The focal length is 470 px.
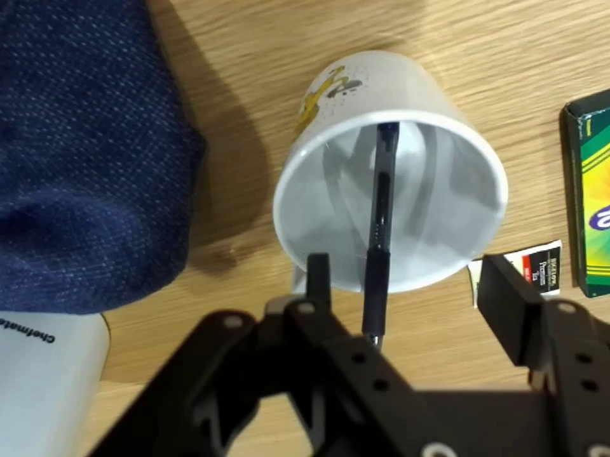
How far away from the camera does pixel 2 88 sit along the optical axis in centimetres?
20.7

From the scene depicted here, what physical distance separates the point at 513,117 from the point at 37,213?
25.4cm

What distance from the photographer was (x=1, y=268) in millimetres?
250

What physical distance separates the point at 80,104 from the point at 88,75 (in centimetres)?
1.3

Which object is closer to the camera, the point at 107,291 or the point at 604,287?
the point at 107,291

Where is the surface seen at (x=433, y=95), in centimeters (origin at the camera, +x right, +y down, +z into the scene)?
(5.0, -5.2, 18.0)

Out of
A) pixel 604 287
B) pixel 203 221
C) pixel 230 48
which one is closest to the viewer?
pixel 230 48

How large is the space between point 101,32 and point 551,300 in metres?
0.197

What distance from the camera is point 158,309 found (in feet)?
1.168

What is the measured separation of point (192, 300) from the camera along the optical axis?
35.1 cm

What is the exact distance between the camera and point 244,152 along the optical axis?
0.268m

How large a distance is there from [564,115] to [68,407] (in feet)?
1.144

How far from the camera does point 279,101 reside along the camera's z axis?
0.248m

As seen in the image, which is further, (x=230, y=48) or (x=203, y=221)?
(x=203, y=221)

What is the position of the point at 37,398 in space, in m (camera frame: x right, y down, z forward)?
(-0.162, 0.104, 0.288)

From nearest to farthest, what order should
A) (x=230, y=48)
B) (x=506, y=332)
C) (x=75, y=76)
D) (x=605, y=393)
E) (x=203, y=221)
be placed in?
(x=605, y=393) → (x=506, y=332) → (x=75, y=76) → (x=230, y=48) → (x=203, y=221)

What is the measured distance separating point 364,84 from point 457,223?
0.244 ft

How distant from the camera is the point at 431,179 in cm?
22.0

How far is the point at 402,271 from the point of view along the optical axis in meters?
0.213

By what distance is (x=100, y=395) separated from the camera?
0.436 m

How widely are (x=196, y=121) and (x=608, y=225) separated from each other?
26.1 centimetres

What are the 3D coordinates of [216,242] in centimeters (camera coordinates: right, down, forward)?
(-5.9, 1.0, 31.3)
